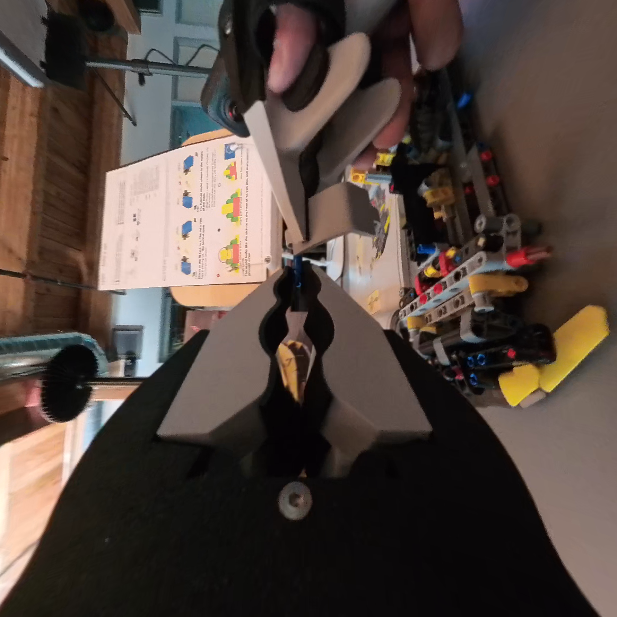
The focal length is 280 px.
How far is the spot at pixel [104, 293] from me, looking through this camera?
about 358.9 centimetres
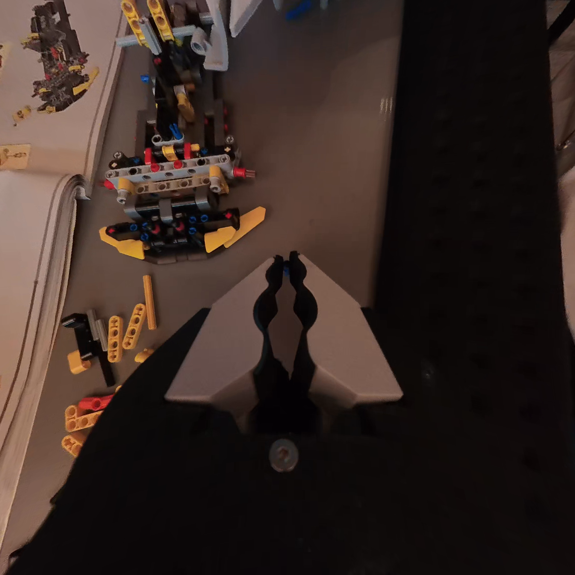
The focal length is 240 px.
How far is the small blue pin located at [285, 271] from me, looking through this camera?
about 13.1 centimetres
